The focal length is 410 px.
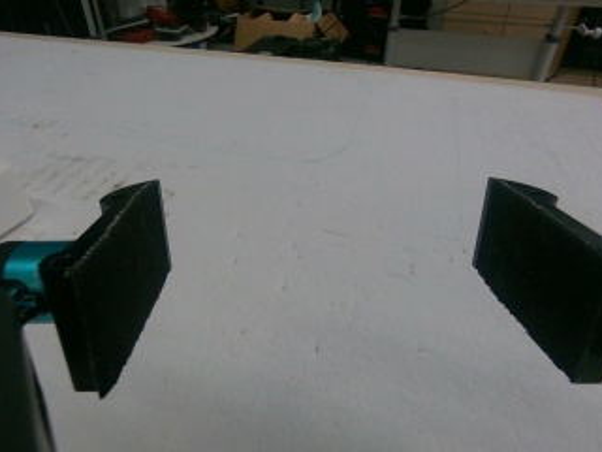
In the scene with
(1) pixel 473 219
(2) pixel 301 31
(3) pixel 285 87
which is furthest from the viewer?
(2) pixel 301 31

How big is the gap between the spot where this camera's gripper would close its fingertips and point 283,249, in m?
0.084

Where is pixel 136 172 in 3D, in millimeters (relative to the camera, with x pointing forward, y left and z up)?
(249, 102, 33)

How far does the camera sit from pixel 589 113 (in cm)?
33.5

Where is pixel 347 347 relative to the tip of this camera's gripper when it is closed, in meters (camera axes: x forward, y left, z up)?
(0.039, -0.011, -0.038)

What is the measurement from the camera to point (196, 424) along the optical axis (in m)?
0.128

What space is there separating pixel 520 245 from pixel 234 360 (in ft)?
0.332

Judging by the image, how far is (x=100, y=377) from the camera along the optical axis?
73mm

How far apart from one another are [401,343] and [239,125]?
0.209 metres

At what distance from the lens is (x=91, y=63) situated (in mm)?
432

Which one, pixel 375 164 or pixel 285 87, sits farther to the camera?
pixel 285 87

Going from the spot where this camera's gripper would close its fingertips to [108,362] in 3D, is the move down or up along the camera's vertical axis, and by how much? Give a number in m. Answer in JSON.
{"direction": "down", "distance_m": 0.019}

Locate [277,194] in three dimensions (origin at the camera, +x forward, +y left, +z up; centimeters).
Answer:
(23.2, 1.4, 1.8)

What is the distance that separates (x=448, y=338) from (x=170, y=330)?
106 mm

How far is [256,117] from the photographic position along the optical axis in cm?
31.8

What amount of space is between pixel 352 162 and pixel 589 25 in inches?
81.56

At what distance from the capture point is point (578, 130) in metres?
0.308

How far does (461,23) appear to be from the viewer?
2.150 m

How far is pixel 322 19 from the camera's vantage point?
2.572 m

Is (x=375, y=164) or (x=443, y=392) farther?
(x=375, y=164)

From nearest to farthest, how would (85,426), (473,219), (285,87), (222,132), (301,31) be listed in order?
(85,426) < (473,219) < (222,132) < (285,87) < (301,31)

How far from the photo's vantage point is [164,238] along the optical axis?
108mm

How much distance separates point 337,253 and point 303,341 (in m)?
0.053

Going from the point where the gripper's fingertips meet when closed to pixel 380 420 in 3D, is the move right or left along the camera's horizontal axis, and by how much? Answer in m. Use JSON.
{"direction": "right", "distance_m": 0.020}

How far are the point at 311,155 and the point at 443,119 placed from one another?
122 mm

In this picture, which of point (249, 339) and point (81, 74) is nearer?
point (249, 339)

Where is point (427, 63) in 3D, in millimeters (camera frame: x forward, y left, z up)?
(1760, -542, 697)
